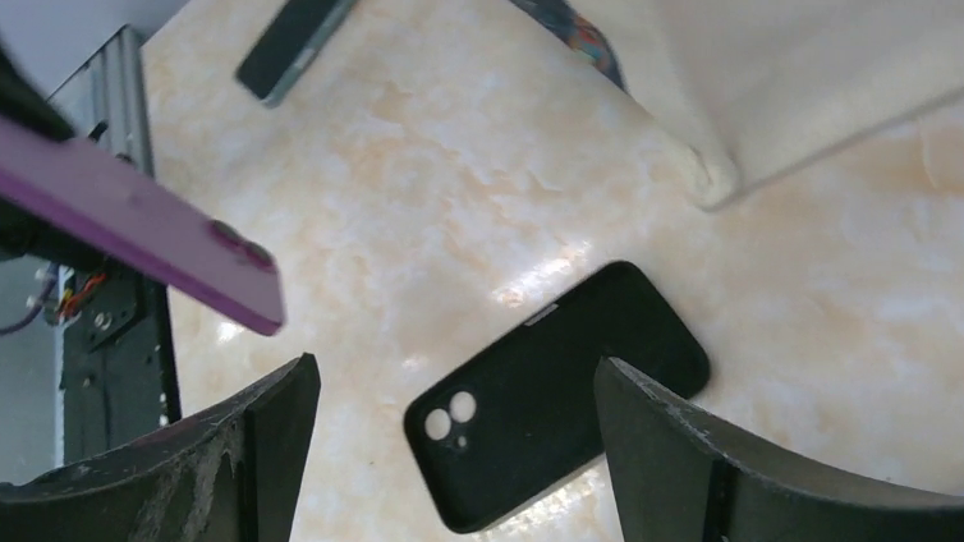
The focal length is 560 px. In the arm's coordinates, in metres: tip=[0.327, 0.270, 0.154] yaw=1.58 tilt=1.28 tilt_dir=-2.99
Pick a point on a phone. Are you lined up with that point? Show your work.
Phone: at (109, 209)
Where the gripper would land, going straight down: (585, 434)
Offset right in the image ≈ -0.118 m
Offset up in the image ≈ 0.062 m
Image right, in the arm's axes = (cos(yaw), sin(yaw)) = (cos(1.58), sin(1.58)) = (-0.009, 1.000)
Image up, in the arm's axes = (-sin(yaw), cos(yaw)) = (-1.000, -0.009)
Move = offset right × image right + offset up × image up = -0.118 × (-0.009, 1.000) + 0.062 × (-1.000, -0.009) = (-0.061, -0.119) m
Target = tip + move = (0.327, 0.270) + (-0.061, -0.119) = (0.266, 0.151) m
Distance to move = √((-0.061)² + (-0.119)²) = 0.134 m
Lined up (within 0.02 m)? 0.134 ≥ 0.02, so no
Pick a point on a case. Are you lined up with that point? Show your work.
Case: at (556, 394)
Where the gripper would land, going straight down: (585, 434)
Offset right in the image ≈ -0.013 m
Offset up in the image ≈ 0.020 m
Image right, in the arm's axes = (cos(yaw), sin(yaw)) = (cos(1.58), sin(1.58)) = (-0.009, 1.000)
Image up, in the arm's axes = (-sin(yaw), cos(yaw)) = (-1.000, -0.009)
Move = offset right × image right + offset up × image up = -0.013 × (-0.009, 1.000) + 0.020 × (-1.000, -0.009) = (-0.020, -0.013) m
Target = tip + move = (0.327, 0.270) + (-0.020, -0.013) = (0.307, 0.257) m
Distance to move = √((-0.020)² + (-0.013)²) = 0.024 m
Lined up (within 0.02 m)? 0.024 ≥ 0.02, so no
